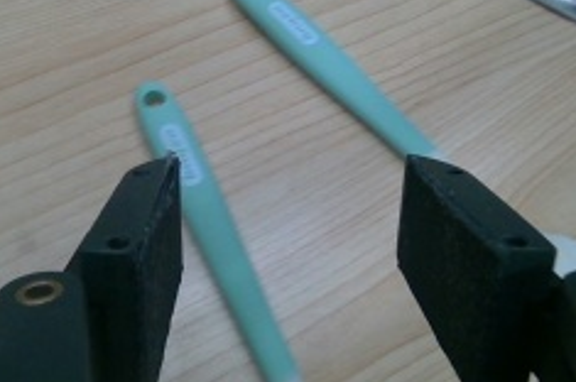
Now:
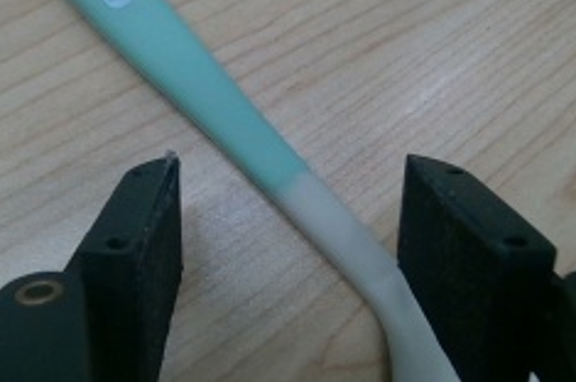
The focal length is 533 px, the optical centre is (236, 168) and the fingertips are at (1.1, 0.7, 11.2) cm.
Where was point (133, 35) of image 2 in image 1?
[318, 63]
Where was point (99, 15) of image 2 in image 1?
[294, 49]
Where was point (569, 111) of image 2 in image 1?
out of view
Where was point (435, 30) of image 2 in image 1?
[503, 75]
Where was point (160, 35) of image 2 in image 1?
[338, 63]
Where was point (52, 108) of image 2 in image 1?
[262, 105]
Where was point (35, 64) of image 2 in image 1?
[248, 77]
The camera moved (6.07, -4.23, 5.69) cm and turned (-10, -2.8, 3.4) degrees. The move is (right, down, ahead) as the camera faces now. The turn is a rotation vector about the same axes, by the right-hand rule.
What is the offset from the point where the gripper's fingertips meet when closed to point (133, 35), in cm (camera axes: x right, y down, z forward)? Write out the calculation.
Match in image 1: (318, 63)
Lens distortion: small
Corrected for the turn = (318, 63) rotated by (10, 2.8, -3.4) degrees = (340, -45)
Shift in x = 340 − 133 = 207 px
Pixels from centre = 340 − 236 = 104 px
Depth = (focal length × move right − pixels from centre × move ahead) ÷ shift = (533 × 6.07 − 104 × 5.69) ÷ 207 = (3235.31 − 591.76) ÷ 207 = 2643.55 ÷ 207 = 12.8 cm
Right of the camera = (x − centre x) × depth ÷ focal length = (133 − 236) × 12.8 ÷ 533 = -2.5 cm
Down from the camera = (y − centre y) × depth ÷ focal length = (35 − 168) × 12.8 ÷ 533 = -3.2 cm
Offset = (right, down, depth) − fingertips = (-2.5, -3.2, 12.8) − (1.1, 0.7, 11.2) = (-3.6, -3.9, 1.6) cm
Would the fingertips close on that exact spot? no
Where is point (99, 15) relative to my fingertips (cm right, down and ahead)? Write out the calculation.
Match in image 1: (294, 49)
Lens distortion: small
Corrected for the turn = (294, 49) rotated by (10, 2.8, -3.4) degrees = (314, -59)
Shift in x = 314 − 99 = 215 px
Pixels from centre = 314 − 236 = 78 px
Depth = (focal length × move right − pixels from centre × move ahead) ÷ shift = (533 × 6.07 − 78 × 5.69) ÷ 215 = (3235.31 − 443.82) ÷ 215 = 2791.49 ÷ 215 = 13.0 cm
Right of the camera = (x − centre x) × depth ÷ focal length = (99 − 236) × 13.0 ÷ 533 = -3.3 cm
Down from the camera = (y − centre y) × depth ÷ focal length = (15 − 168) × 13.0 ÷ 533 = -3.7 cm
Offset = (right, down, depth) − fingertips = (-3.3, -3.7, 13.0) − (1.1, 0.7, 11.2) = (-4.4, -4.4, 1.8) cm
Would the fingertips close on that exact spot? no
